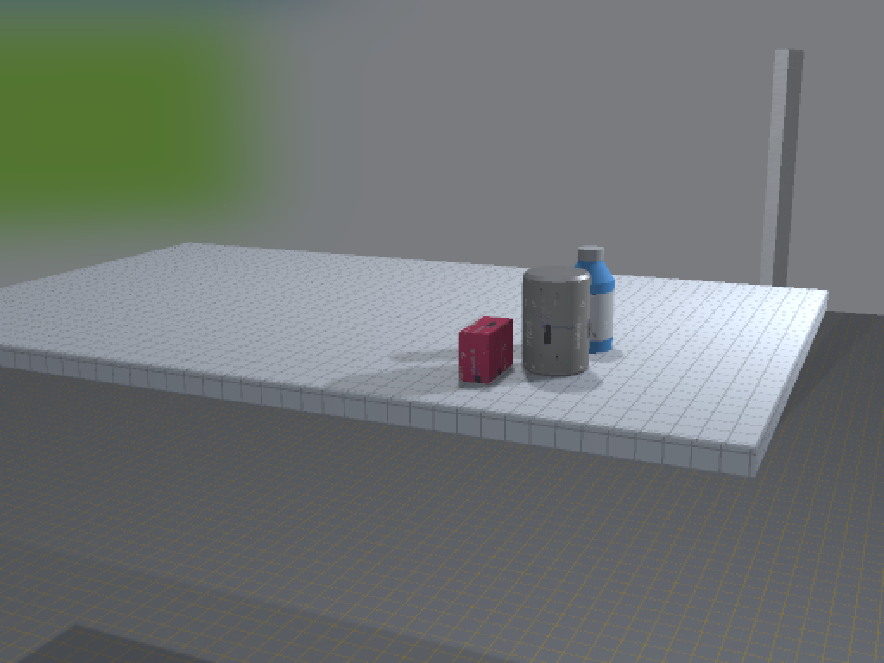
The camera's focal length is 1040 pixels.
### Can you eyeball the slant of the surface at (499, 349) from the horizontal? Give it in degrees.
90

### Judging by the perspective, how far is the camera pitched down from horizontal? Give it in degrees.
14

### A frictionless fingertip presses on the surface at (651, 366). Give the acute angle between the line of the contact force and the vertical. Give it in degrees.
0

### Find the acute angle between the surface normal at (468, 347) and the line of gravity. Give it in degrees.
90

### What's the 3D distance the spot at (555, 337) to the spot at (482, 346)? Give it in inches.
3.2

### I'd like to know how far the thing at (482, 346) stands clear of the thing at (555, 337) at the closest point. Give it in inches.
0.5

